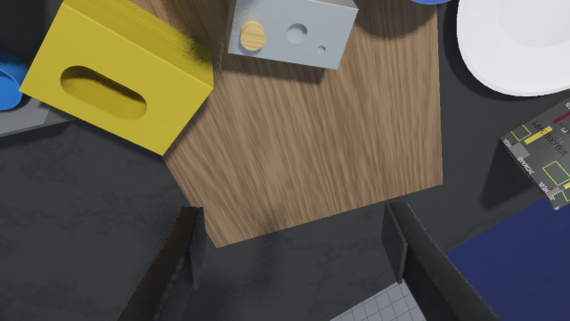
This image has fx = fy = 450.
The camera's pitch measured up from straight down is 41 deg.
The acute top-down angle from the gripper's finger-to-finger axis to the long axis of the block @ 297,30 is 13 deg.
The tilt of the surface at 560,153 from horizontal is 90 deg.
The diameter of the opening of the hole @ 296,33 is 0.016 meters.
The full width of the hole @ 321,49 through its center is 0.007 meters.
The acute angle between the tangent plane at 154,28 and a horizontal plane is 90 deg.
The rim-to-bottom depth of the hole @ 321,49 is 0.004 meters.
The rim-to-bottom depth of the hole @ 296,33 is 0.008 meters.
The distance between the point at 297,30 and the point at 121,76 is 0.133 meters.
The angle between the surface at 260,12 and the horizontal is 0 deg.
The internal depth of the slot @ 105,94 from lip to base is 0.042 meters.
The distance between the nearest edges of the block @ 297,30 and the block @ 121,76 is 0.022 meters.
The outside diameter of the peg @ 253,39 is 0.018 meters.
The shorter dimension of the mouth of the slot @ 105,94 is 0.028 meters.
